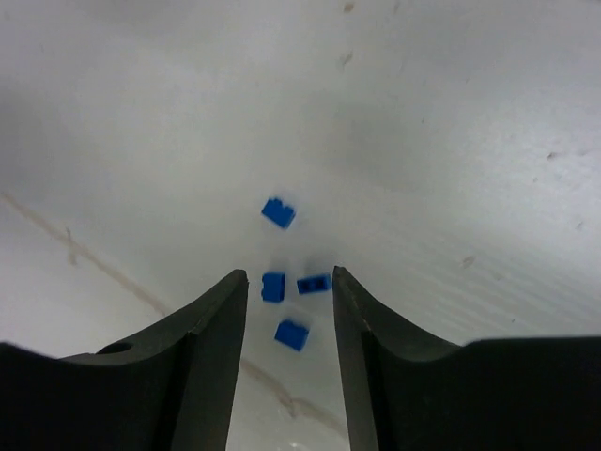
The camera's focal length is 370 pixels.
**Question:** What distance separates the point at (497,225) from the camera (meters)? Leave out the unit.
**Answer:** 0.173

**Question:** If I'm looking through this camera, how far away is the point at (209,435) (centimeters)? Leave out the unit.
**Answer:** 8.9

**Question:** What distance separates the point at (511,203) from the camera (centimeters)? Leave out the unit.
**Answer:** 17.1

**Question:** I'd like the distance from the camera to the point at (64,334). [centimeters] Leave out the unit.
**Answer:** 25.6

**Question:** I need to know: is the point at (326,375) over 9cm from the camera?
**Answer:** yes

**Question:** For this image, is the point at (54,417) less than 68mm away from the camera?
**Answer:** yes

